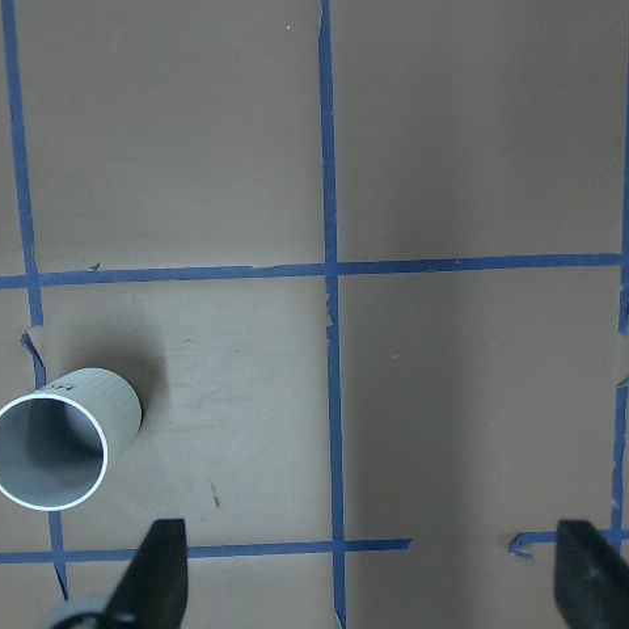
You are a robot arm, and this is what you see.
From the hand's current position, the cup is to the left.
The cup lies ahead of the gripper tips, along the gripper axis, by 0.312 m.
